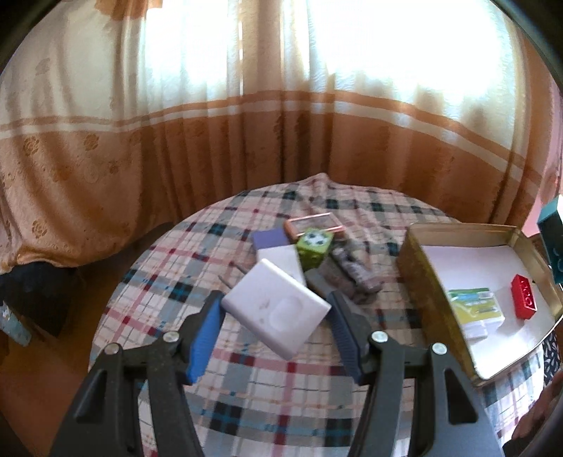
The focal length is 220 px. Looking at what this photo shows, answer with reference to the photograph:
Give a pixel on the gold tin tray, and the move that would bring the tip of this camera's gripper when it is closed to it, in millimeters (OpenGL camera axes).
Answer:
(415, 260), offset (148, 14, -61)

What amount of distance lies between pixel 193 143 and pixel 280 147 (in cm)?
41.6

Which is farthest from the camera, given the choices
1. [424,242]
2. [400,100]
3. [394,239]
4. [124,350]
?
[400,100]

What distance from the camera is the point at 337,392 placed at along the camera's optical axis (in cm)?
13.0

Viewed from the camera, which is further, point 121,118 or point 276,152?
point 121,118

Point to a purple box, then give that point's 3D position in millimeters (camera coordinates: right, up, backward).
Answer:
[271, 237], at (-4, 3, -252)

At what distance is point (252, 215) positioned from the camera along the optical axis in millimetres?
312

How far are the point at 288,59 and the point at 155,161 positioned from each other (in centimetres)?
86.6

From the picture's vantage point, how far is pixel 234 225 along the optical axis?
0.29 meters

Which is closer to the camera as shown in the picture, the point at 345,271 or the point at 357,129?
the point at 345,271

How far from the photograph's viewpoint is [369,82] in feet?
1.37

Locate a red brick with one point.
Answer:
[524, 297]

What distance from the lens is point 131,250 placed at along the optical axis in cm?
112.4

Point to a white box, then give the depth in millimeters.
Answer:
[283,260], 212 millimeters

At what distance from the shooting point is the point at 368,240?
0.888ft

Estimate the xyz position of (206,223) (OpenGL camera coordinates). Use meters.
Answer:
(-0.098, 0.025, -0.295)

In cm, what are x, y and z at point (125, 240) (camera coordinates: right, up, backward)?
(-79.6, 0.1, -95.0)

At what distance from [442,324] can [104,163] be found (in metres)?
1.19

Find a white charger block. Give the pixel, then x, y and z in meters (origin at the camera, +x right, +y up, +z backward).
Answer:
(276, 311), at (0.001, -0.034, -0.099)

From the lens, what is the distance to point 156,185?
105.9 cm

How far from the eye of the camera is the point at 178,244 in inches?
10.20

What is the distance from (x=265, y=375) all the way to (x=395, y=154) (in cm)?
54.9

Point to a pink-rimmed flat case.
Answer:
(313, 222)
